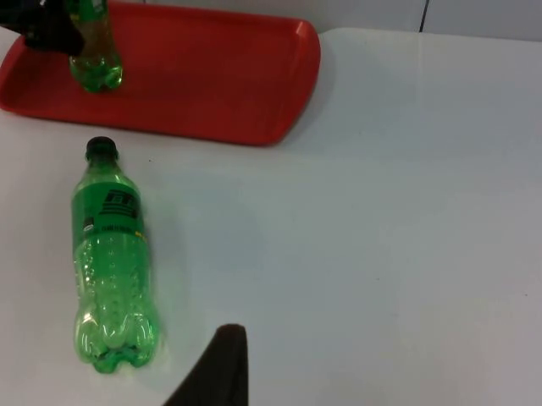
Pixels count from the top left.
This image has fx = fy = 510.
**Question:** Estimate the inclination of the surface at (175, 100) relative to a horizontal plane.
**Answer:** 1°

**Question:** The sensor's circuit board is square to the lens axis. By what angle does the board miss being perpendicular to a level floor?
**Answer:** 49°

